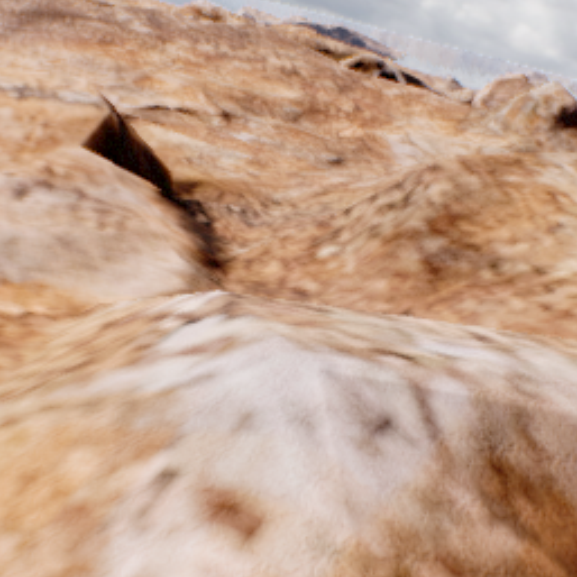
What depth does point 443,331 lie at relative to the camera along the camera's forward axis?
13.6 ft

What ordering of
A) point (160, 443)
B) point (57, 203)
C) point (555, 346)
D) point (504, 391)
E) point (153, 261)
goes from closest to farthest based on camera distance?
point (160, 443) < point (504, 391) < point (555, 346) < point (153, 261) < point (57, 203)

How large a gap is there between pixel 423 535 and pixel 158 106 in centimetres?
1578

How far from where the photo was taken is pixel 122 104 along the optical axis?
1651 cm

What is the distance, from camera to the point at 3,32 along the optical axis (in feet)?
59.9

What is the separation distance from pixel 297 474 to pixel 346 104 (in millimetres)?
21963

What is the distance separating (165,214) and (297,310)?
4450 millimetres

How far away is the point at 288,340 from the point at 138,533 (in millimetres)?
1087

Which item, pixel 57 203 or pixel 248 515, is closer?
pixel 248 515

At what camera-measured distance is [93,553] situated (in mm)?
2685

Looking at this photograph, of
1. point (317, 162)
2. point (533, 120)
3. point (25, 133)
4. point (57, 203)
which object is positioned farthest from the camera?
point (533, 120)

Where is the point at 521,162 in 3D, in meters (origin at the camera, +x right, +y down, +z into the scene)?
(2.55, -1.36, 7.80)

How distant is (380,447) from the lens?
288cm

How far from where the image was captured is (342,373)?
3.04m

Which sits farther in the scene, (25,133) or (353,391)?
(25,133)

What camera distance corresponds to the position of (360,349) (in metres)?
3.39

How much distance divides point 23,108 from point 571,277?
671 cm

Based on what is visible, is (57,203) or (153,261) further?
(57,203)

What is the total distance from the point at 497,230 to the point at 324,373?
4.29m

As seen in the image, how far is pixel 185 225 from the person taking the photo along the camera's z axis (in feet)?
26.9

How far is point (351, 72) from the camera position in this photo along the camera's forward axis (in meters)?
26.9

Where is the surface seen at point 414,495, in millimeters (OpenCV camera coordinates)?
(500, 818, 2795)

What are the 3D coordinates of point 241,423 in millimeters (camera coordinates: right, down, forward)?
(-187, 552, 2913)
